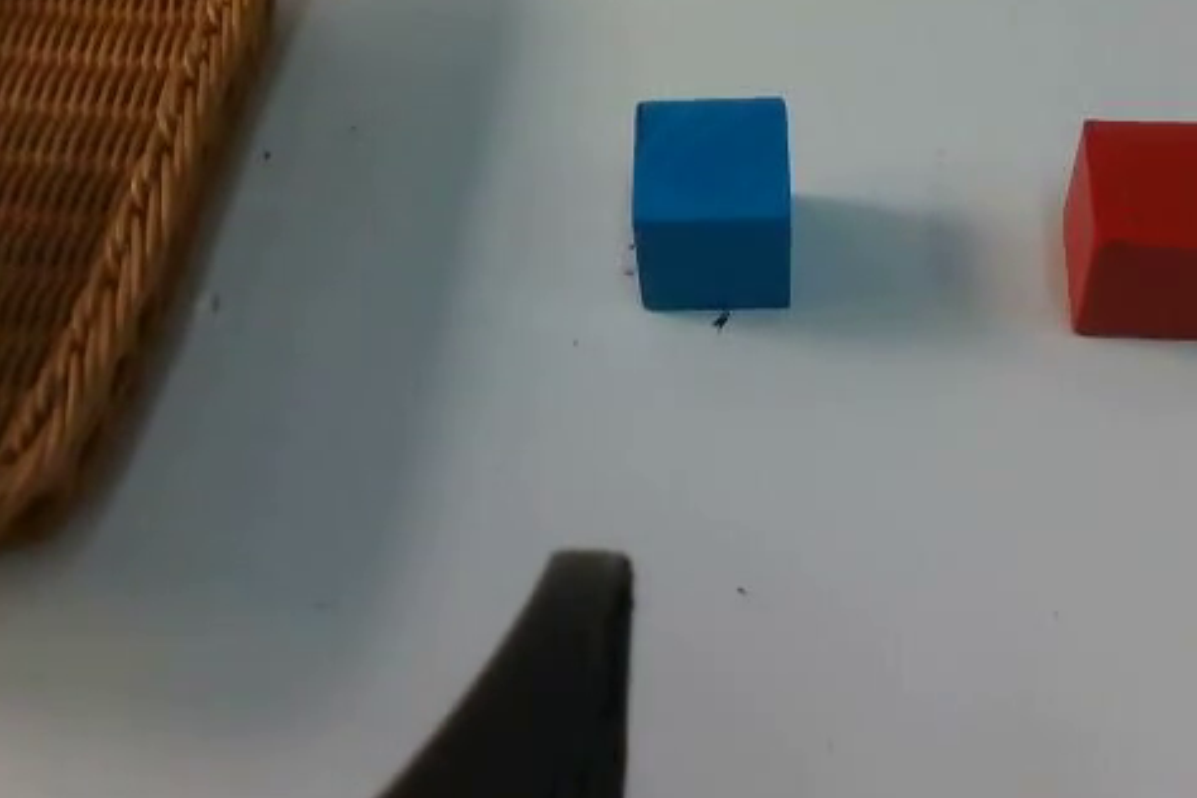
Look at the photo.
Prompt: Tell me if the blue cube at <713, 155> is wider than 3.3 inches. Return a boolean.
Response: False

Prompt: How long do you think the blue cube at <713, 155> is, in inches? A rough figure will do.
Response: 3 inches.

